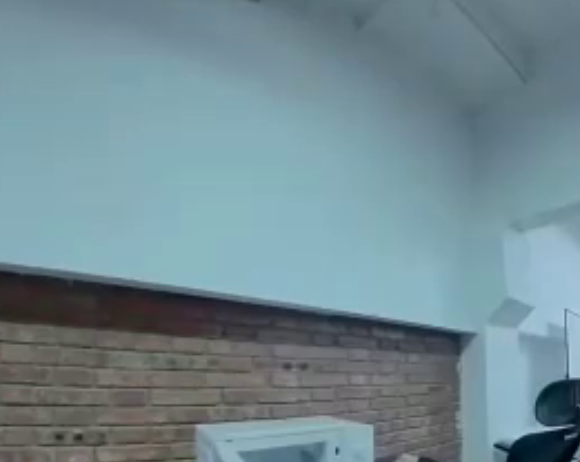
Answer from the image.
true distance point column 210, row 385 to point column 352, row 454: 55.2 centimeters
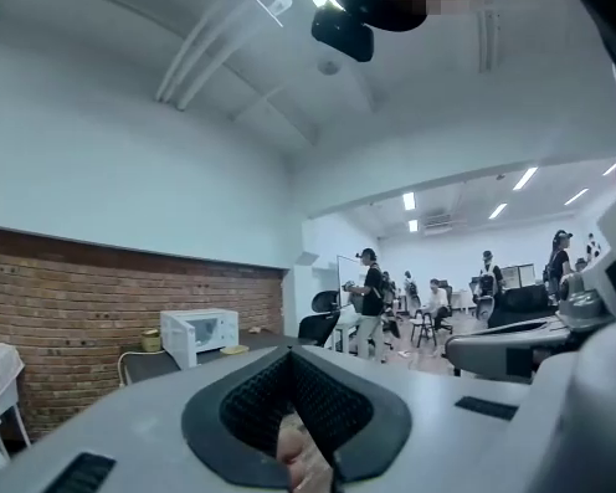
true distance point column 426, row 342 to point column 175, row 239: 406.1 centimeters
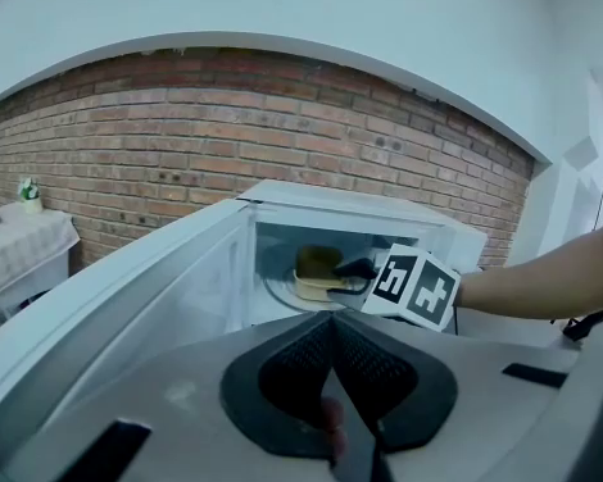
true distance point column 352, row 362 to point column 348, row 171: 64.4 centimeters
